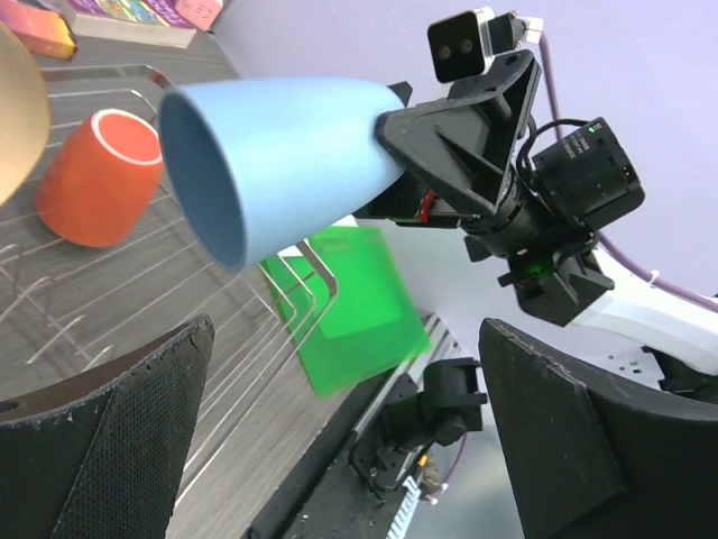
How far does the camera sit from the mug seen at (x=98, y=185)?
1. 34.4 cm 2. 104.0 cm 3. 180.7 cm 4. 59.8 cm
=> 1
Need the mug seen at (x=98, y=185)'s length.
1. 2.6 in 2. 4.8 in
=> 2
